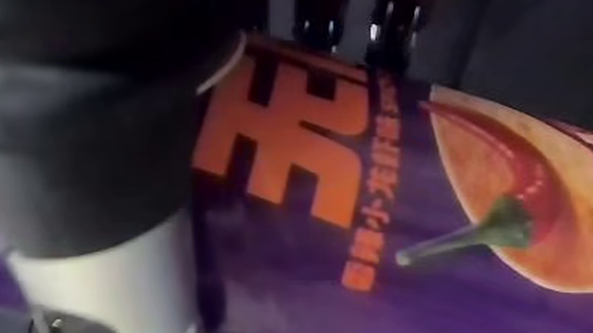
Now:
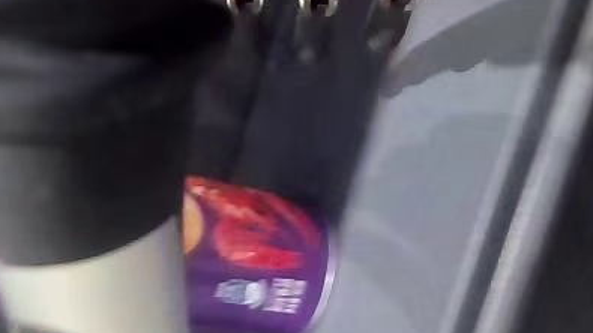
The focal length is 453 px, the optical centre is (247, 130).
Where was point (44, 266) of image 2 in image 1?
on the gripper
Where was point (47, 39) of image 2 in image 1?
on the gripper
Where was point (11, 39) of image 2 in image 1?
on the gripper
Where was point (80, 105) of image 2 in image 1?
on the gripper
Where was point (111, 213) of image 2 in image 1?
on the gripper
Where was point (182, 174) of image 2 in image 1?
on the gripper
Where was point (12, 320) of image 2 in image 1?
on the gripper
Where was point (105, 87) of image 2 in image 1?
on the gripper
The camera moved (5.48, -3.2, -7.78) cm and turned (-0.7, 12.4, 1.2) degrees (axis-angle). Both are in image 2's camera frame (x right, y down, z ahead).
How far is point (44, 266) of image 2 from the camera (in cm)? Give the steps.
Match in image 1: it moves with the camera, so can't triangulate
Depth by eye ≈ 6.6 cm
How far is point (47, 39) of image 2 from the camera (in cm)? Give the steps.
Match in image 1: it moves with the camera, so can't triangulate
Depth by eye ≈ 4.9 cm
